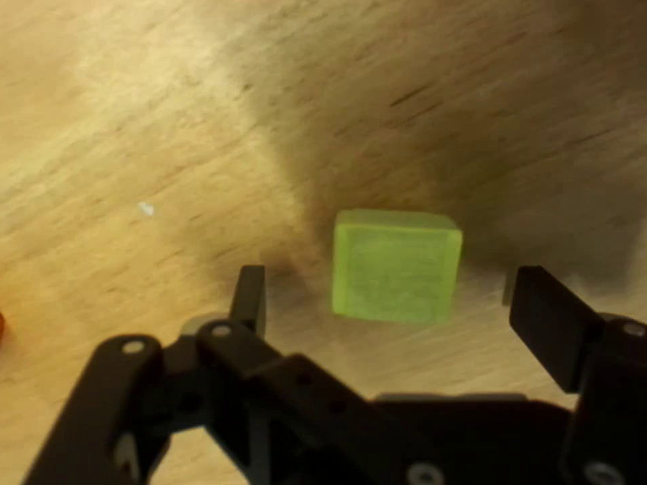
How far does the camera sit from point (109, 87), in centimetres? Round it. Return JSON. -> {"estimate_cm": 15}
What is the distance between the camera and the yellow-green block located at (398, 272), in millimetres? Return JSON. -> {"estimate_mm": 136}
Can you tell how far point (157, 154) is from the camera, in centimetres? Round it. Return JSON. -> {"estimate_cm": 16}
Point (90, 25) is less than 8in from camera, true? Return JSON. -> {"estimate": true}
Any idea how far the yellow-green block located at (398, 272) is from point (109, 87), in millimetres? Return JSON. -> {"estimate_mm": 104}
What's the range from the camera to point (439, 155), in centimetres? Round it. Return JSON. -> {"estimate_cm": 15}
